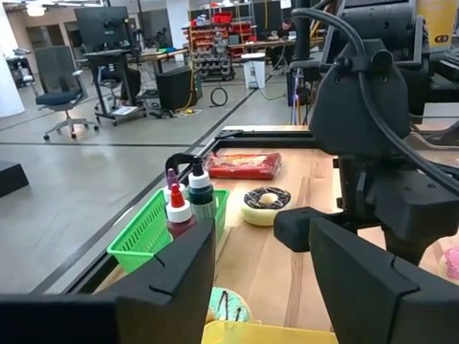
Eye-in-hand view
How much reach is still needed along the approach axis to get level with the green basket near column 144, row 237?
The green basket near column 144, row 237: 27.7 cm.

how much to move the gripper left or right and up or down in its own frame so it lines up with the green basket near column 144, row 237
Move 13.8 cm left and 17.3 cm down.

